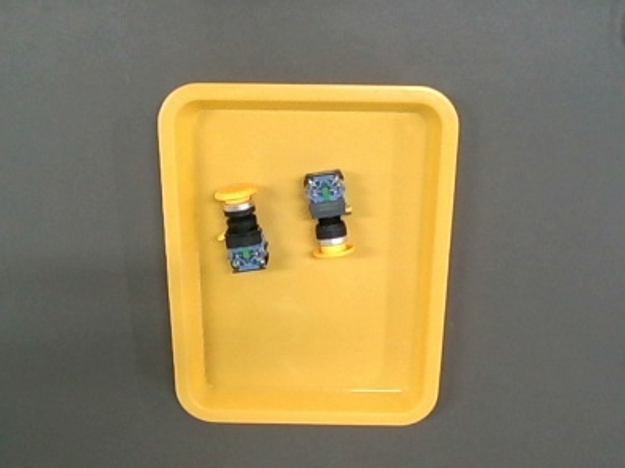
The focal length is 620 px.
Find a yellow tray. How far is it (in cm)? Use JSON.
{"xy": [310, 373], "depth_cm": 64.5}
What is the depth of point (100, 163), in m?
0.587
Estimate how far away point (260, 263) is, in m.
0.581
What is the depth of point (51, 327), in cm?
63.9
